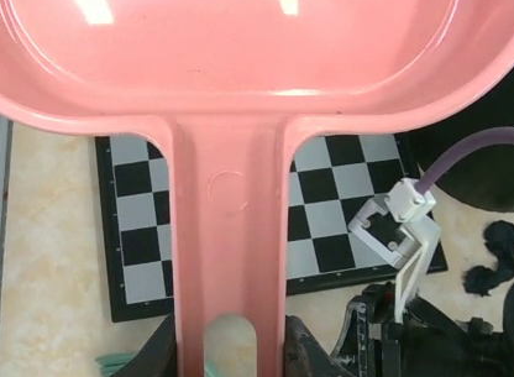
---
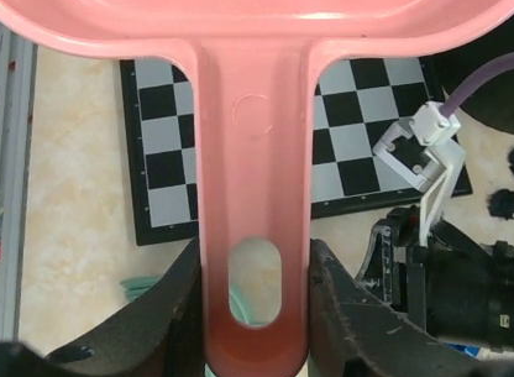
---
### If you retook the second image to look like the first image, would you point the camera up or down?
Up.

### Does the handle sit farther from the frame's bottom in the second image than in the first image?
Yes.

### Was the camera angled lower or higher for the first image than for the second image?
Higher.

